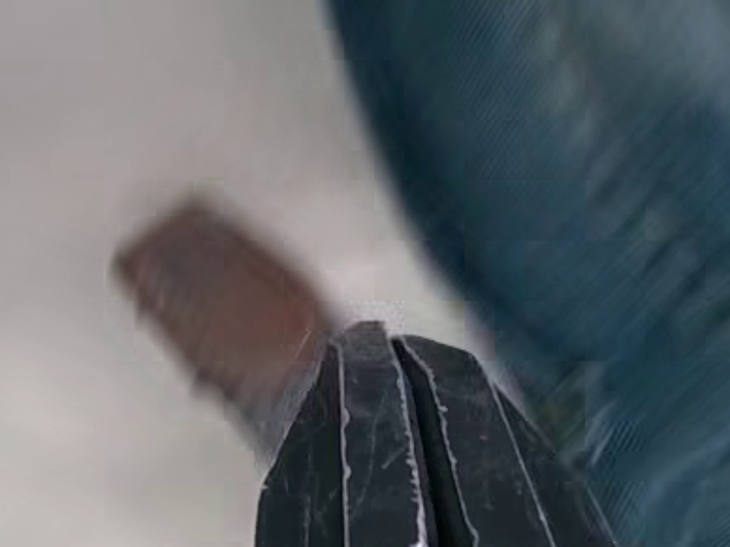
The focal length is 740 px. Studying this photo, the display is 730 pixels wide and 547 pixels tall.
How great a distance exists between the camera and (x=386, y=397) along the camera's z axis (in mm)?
74

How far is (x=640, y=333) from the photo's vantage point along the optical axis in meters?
0.15

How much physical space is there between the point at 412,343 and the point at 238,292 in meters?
0.06

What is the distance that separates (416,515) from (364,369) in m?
0.02

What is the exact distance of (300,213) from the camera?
143 mm

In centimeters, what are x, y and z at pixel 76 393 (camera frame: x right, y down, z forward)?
(-5.0, 2.1, 12.8)

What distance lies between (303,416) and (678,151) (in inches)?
4.48

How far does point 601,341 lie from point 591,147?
0.04 m

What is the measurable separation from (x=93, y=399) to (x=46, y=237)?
3.0cm

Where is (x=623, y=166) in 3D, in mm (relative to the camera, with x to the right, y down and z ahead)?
(53, -22, 153)

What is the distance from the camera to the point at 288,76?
0.15 metres

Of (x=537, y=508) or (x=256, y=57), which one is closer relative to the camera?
(x=537, y=508)

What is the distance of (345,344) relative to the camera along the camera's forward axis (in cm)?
8.4

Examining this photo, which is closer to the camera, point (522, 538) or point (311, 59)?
point (522, 538)

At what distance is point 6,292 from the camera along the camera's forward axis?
0.13 m

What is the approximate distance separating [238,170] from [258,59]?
0.91 inches

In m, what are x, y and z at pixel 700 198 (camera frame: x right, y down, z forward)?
(0.069, -0.016, 0.154)

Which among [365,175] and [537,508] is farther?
[365,175]

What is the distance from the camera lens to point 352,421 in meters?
0.07

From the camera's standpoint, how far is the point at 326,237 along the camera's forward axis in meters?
0.14

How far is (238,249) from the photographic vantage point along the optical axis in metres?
0.14
